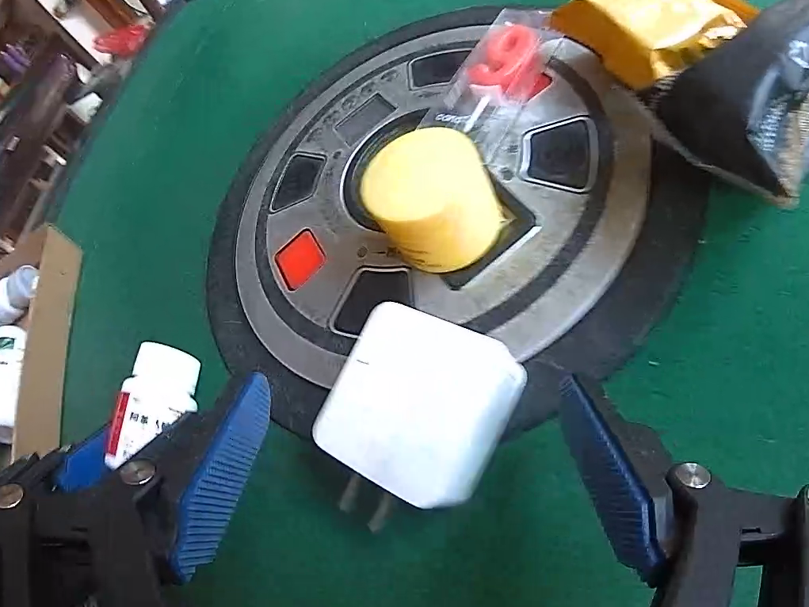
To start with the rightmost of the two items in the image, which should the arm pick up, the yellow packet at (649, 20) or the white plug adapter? the yellow packet
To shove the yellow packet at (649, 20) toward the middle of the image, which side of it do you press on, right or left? right
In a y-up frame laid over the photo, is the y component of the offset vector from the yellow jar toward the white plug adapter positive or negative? negative
